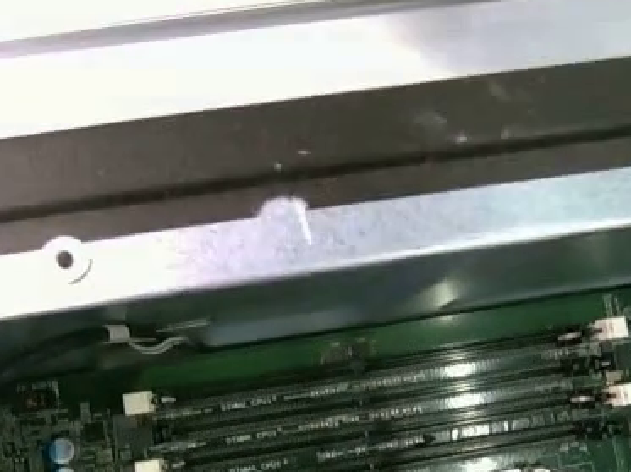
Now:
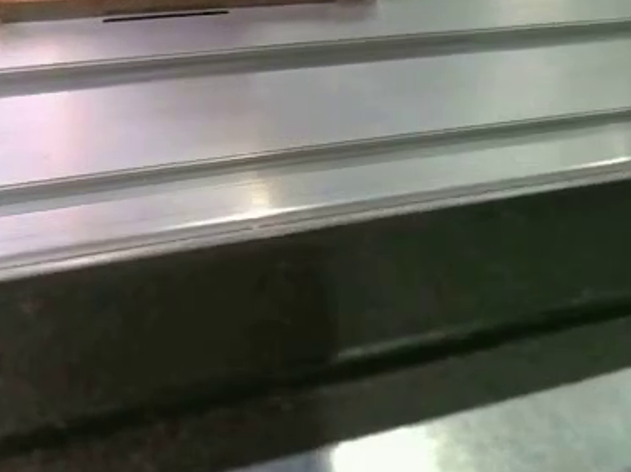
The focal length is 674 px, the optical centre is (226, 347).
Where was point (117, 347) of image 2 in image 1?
moved
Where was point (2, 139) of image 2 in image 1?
[257, 64]
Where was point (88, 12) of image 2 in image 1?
out of view
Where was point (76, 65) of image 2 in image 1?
[320, 0]
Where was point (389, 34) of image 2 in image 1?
out of view
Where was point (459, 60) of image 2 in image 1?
out of view
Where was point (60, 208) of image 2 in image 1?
hidden
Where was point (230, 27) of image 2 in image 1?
out of view
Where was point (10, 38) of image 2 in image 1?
out of view
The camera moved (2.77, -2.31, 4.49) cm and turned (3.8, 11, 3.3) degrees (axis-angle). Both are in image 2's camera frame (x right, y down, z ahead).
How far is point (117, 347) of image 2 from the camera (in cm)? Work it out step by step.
Match in image 1: it moved, so can't triangulate
Depth ≈ 3.3 cm
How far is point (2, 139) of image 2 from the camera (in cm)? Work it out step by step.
Match in image 1: (257, 64)
Lens distortion: small
Corrected for the turn = (257, 64) rotated by (-3.8, -11, -3.3) degrees = (113, 115)
Disparity in x = 113 - 2 = 111 px
Pixels from centre = 113 - 226 = -113 px
Depth = (focal length · move right - pixels from centre · move ahead) / disparity = (674 · 2.77 - (-113) · 4.49) / 111 = (1866.98 - (-507.37)) / 111 = 2374.35 / 111 = 21.4 cm
